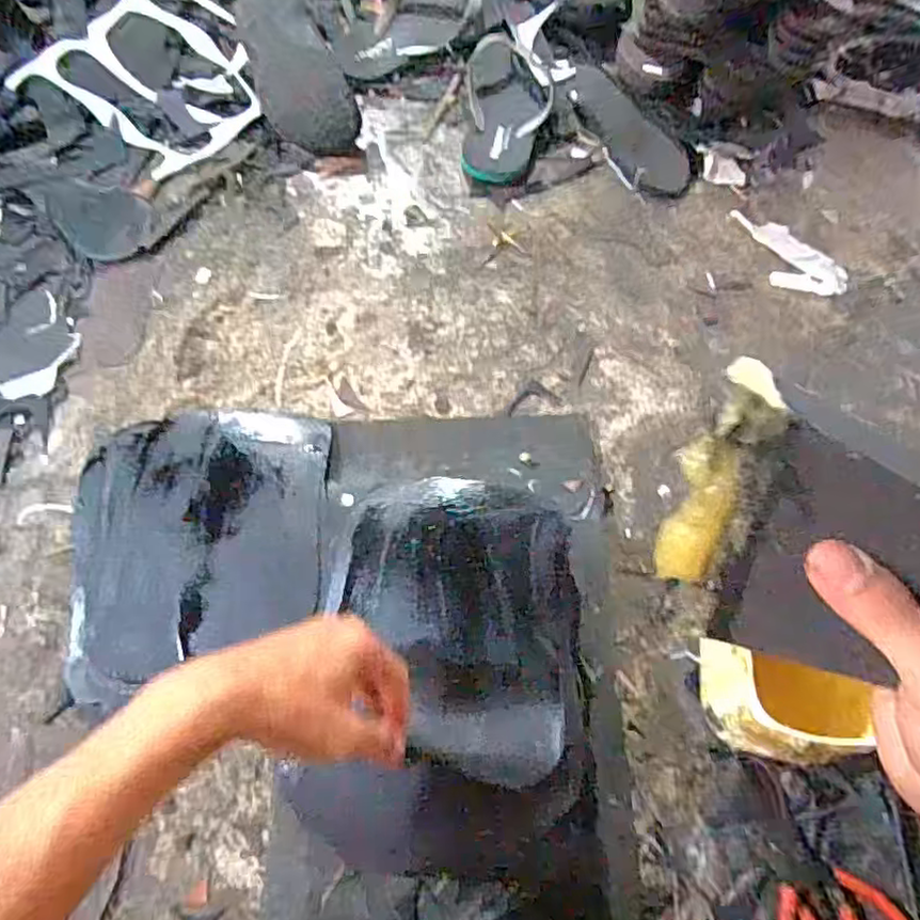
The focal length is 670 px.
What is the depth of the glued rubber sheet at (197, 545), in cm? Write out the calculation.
Edge pixels: (123, 428), (121, 707)
Physical size ≈ 25.5 cm
Size in the image = sqrt((123 - 121)^2 + (707 - 428)^2) = 279 px
Depth = focal length * physical size / size in the image = 670 * 25.5 / 279 = 61.2 cm
